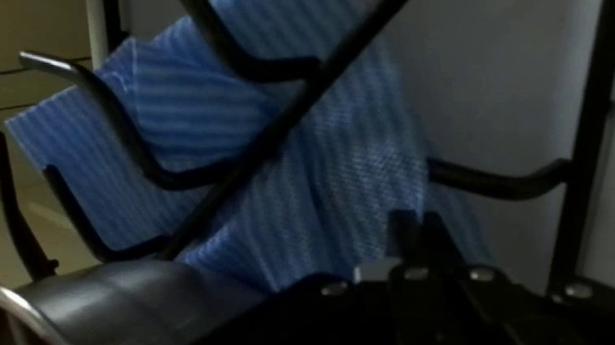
distance camera pixel column 214, row 102
Reply in plain English. -> In this image, the depth of pixel column 214, row 102 is roughly 194 mm.
distance camera pixel column 521, row 143
Reply in plain English. -> In this image, the depth of pixel column 521, row 143 is roughly 187 mm.
distance camera pixel column 78, row 2
Reply in plain English. -> In this image, the depth of pixel column 78, row 2 is roughly 1554 mm.
distance camera pixel column 381, row 168
Reply in plain English. -> In this image, the depth of pixel column 381, row 168 is roughly 175 mm.
distance camera pixel column 36, row 141
Reply in plain English. -> In this image, the depth of pixel column 36, row 141 is roughly 245 mm.
distance camera pixel column 535, row 75
Reply in plain English. -> In this image, the depth of pixel column 535, row 75 is roughly 179 mm.
